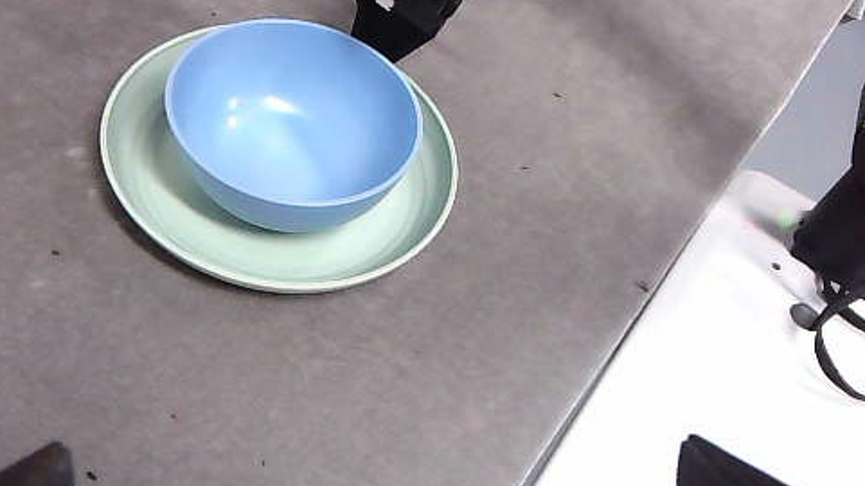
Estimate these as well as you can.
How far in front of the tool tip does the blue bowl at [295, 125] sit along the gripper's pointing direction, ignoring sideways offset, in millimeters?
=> Approx. 387 mm
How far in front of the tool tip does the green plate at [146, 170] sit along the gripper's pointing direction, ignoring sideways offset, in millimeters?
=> Approx. 334 mm
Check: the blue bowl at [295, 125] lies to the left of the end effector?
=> Yep
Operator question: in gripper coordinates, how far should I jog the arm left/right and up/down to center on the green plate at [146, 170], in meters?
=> Left 0.128 m, down 0.037 m
